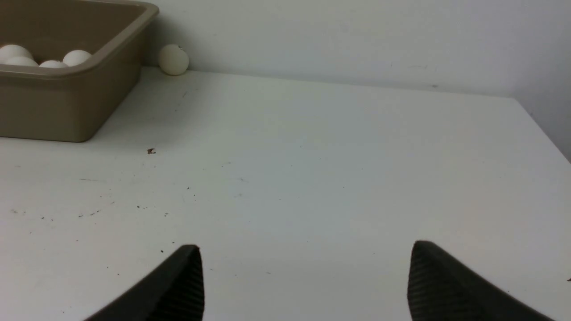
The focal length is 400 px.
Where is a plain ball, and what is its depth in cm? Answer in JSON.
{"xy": [173, 57], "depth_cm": 54.5}
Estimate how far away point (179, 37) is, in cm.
56.0
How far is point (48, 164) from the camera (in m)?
0.388
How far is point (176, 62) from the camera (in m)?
0.550
